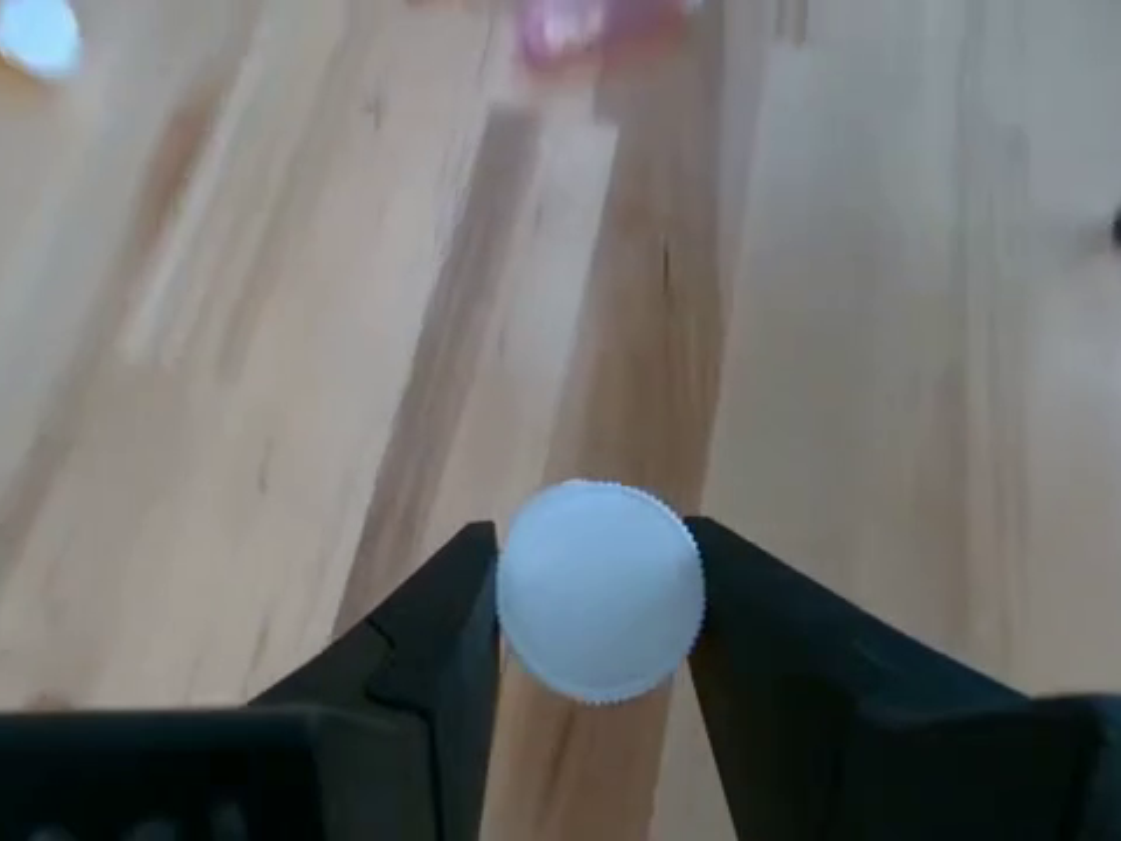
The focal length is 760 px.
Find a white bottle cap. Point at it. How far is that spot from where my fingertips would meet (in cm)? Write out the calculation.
Where the fingertips would meet: pixel (597, 550), depth ~ 10.9 cm
White bottle cap: pixel (601, 592), depth ~ 9.1 cm
Ahead = object depth - fingertip depth = 9.1 - 10.9 = -1.8 cm
Right of the fingertips ~ -0.1 cm
Down from the fingertips ~ 0.2 cm
Total distance = sqrt(ahead**2 + right**2 + down**2) = sqrt((-1.8)**2 + (-0.1)**2 + 0.2**2) = 1.8 cm
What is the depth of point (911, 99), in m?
0.252
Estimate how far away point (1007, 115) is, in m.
0.250
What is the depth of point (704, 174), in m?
0.242
